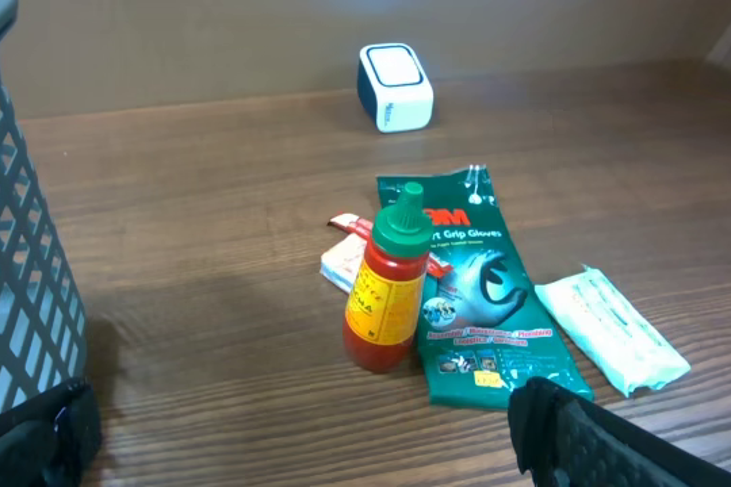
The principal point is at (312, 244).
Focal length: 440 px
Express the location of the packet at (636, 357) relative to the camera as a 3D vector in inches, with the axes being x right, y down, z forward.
(10.8, 3.7, 14.4)

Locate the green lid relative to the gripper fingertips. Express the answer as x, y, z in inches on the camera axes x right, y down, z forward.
(2.3, -1.8, 7.5)

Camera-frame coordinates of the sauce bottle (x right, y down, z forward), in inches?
(2.1, 1.7, 12.7)

